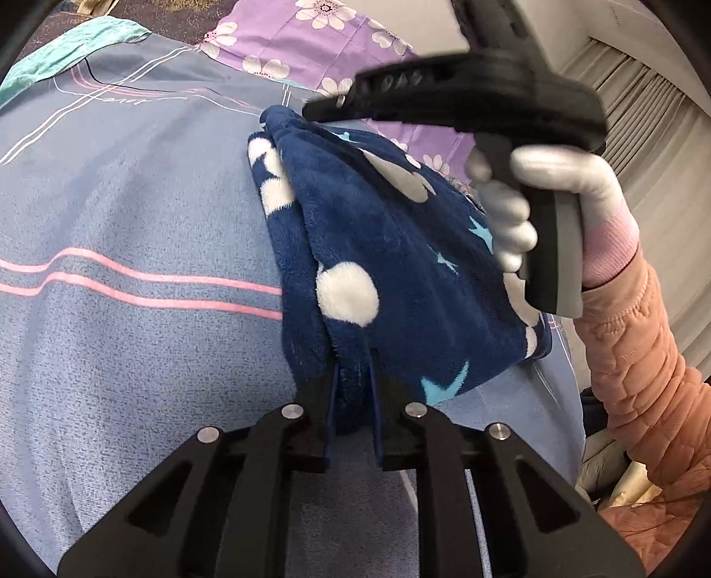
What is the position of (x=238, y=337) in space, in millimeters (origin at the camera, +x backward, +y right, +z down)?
(-108, -48, 20)

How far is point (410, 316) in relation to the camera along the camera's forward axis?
0.127m

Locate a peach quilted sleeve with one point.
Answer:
(635, 378)

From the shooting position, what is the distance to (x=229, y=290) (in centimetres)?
11.8

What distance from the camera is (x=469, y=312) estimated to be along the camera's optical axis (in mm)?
151

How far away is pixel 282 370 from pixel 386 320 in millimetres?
50

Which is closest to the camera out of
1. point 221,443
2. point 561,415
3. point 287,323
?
point 221,443

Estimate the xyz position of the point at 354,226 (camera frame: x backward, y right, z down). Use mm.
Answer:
(-128, 1, -30)

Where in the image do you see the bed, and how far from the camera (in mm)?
[133,231], 103 mm

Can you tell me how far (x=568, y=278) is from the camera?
0.374 ft

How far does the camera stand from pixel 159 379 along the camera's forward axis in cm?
7.8

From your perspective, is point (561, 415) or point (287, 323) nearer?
point (287, 323)

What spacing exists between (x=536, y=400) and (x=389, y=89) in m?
0.314

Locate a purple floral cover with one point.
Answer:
[320, 40]

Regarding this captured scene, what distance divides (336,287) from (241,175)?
0.130 m

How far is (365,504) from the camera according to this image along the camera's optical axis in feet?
0.289

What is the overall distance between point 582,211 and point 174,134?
0.292 meters

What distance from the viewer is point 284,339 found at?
11.9cm

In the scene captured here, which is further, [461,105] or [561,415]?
[561,415]

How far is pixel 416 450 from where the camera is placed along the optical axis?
0.214 feet
